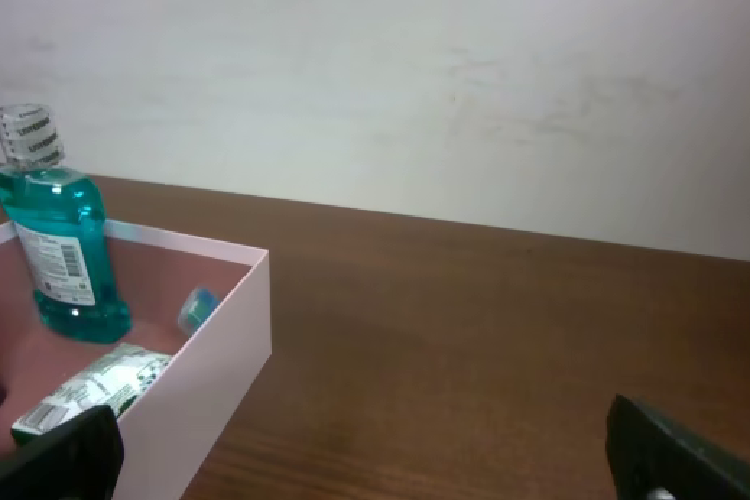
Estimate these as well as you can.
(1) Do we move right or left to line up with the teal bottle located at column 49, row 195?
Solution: Left.
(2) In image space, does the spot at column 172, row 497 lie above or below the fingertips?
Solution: Below.
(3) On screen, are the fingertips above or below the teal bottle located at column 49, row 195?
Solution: Below.
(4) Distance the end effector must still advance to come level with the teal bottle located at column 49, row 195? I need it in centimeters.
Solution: 21.6 centimeters.
